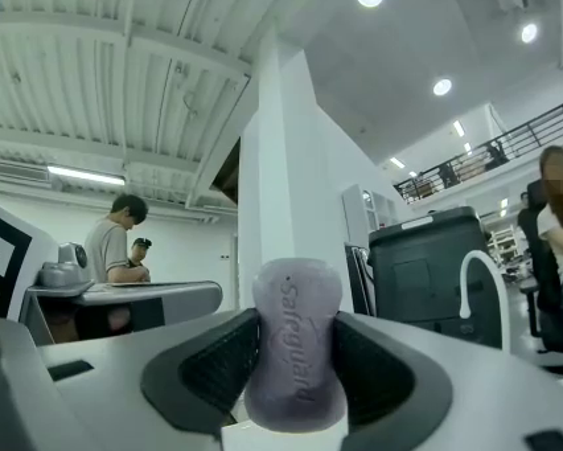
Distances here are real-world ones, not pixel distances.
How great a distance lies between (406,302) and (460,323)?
191mm

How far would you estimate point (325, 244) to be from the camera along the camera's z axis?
0.906 metres

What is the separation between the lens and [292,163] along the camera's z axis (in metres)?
0.916

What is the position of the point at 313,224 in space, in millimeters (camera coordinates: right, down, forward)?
(147, -6, 895)

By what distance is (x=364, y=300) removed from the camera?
1.026 m

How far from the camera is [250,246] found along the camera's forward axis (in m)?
1.737

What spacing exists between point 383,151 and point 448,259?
159.96 inches

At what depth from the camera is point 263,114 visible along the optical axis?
112.0 centimetres

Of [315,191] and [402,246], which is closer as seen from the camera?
[402,246]

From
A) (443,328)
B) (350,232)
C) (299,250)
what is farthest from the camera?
(350,232)

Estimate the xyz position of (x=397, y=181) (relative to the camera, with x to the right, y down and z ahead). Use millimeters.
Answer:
(3293, -1240, 5088)

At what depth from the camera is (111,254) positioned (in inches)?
42.12

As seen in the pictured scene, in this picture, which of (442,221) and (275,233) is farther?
(275,233)

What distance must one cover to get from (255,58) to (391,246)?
188.5cm

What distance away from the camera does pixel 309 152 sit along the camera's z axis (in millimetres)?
999

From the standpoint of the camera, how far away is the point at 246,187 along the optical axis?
1856 mm

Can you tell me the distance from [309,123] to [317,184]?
390mm
